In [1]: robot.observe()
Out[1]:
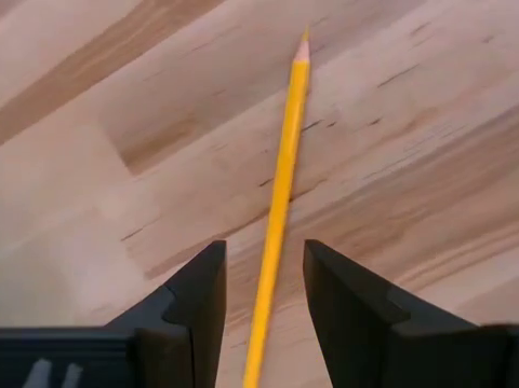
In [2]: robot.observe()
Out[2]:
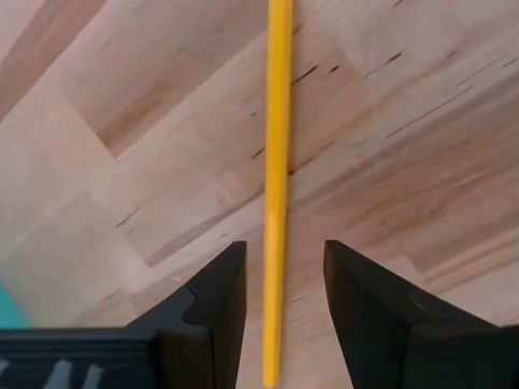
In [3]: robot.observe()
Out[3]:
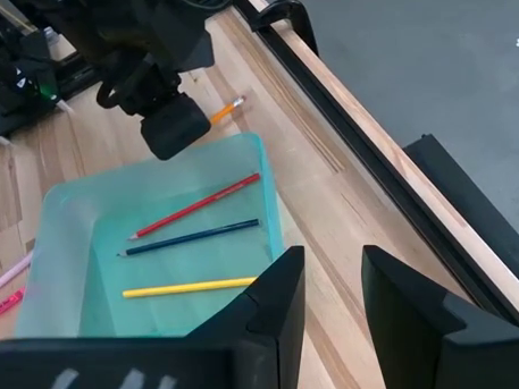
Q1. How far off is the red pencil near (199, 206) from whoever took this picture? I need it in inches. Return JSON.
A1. {"result_in": 17.7}

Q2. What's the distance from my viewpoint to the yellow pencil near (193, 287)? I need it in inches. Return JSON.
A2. {"result_in": 15.7}

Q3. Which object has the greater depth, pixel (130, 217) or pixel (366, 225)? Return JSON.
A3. {"result": "pixel (130, 217)"}

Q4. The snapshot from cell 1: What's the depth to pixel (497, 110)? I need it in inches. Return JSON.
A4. {"result_in": 6.6}

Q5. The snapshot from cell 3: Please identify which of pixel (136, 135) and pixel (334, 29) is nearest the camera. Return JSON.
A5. {"result": "pixel (136, 135)"}

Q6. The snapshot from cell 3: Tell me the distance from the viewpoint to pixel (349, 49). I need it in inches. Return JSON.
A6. {"result_in": 66.0}

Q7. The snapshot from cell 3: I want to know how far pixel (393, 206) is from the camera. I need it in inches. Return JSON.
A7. {"result_in": 14.5}

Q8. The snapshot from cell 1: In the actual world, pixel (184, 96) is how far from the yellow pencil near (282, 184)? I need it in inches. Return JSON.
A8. {"result_in": 2.3}

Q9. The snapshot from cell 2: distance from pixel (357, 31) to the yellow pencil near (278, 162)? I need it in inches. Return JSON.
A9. {"result_in": 2.0}

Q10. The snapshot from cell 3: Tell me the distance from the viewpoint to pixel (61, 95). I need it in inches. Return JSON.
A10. {"result_in": 24.4}

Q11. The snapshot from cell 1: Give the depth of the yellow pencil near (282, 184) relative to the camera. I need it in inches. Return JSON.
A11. {"result_in": 6.3}

